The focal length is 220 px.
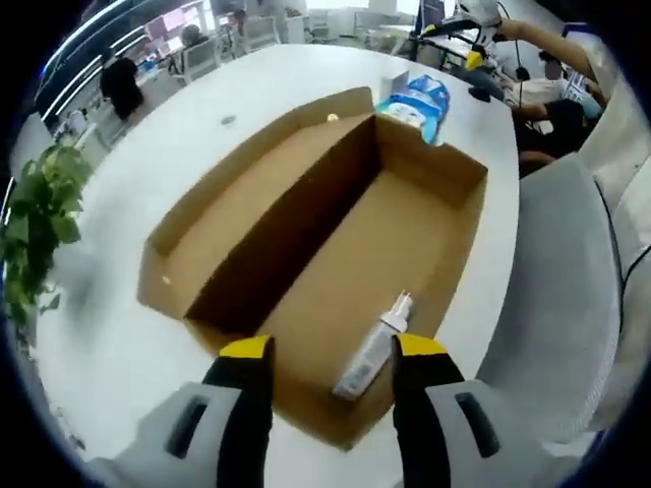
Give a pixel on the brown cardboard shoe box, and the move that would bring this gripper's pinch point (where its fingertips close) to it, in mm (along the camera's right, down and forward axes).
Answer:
[254, 239], offset (-62, -53, 45)

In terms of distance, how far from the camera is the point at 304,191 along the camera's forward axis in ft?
0.642

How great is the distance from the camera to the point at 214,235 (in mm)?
184

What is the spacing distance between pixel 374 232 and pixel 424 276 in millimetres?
78

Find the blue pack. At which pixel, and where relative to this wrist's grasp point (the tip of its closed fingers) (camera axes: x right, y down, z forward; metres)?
(420, 104), offset (0.173, -0.322, 0.210)

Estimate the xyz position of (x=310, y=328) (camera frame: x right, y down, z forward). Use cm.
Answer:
(-2.3, 8.8, 20.6)

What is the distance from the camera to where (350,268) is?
0.233 m

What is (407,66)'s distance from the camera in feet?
1.759

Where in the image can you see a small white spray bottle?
[371,350]

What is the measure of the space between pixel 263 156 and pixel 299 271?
0.180m

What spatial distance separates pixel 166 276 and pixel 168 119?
61.0 centimetres

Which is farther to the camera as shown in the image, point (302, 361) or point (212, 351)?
point (302, 361)

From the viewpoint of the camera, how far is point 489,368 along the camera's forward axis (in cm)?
18.9

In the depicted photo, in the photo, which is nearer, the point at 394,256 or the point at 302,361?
the point at 302,361

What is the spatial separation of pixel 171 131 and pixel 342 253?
56.9 centimetres

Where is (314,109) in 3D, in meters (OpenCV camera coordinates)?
(-0.028, -0.200, 0.279)

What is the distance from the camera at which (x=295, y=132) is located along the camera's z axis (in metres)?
0.313

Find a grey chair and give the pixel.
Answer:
(565, 295)

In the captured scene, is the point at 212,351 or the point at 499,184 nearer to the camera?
the point at 212,351

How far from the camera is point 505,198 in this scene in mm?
280

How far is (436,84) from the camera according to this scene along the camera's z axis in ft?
1.143
